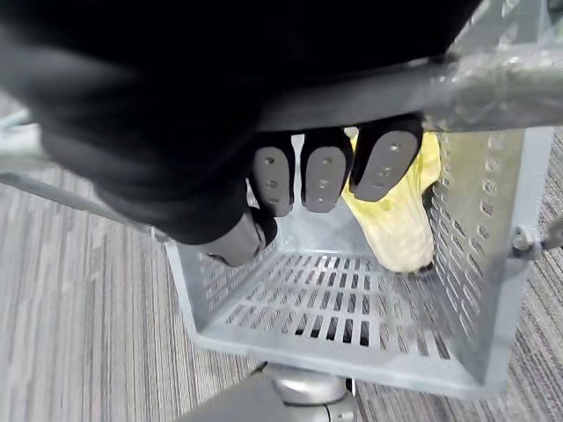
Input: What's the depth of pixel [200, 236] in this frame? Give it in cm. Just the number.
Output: 8.2
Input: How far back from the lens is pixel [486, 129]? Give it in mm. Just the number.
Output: 73
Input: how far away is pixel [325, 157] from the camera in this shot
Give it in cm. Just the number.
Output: 9.3
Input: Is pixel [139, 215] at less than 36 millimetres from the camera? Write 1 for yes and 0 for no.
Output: 0
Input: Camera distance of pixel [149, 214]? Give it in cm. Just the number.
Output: 7.2
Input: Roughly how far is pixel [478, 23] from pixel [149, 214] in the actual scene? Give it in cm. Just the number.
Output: 22.1
